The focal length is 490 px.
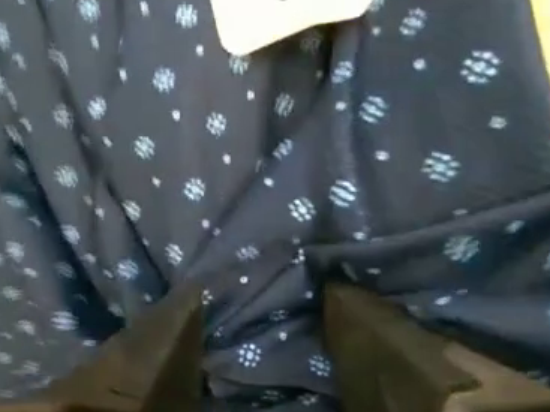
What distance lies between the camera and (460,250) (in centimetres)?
10.3

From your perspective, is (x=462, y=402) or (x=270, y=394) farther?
(x=270, y=394)

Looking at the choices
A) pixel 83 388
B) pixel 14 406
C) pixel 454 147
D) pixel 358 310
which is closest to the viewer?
pixel 14 406

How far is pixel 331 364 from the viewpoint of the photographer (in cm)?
10.3

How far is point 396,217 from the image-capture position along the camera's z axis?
0.110m

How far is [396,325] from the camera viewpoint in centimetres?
8.1

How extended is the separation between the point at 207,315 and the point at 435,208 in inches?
2.26

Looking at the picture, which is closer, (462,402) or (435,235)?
(462,402)

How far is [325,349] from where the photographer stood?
0.344 ft

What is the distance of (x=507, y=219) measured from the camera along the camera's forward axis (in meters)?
0.099

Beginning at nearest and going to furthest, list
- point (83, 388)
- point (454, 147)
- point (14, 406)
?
1. point (14, 406)
2. point (83, 388)
3. point (454, 147)

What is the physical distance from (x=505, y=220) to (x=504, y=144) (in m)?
0.016

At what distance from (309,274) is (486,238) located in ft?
0.123

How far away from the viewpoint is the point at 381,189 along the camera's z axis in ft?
0.367

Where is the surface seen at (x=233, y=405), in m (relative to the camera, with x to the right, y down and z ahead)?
(-0.010, 0.048, 0.116)

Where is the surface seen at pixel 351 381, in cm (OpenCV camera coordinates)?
(1.4, 3.2, 8.9)

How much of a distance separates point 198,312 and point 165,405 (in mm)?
27

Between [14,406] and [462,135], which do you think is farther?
[462,135]

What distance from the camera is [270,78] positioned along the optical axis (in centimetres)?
12.1

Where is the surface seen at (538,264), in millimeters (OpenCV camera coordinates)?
(52, 12, 102)

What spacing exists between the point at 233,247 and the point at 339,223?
26 mm

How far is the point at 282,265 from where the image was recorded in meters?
0.117

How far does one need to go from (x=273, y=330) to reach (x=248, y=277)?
1.4cm
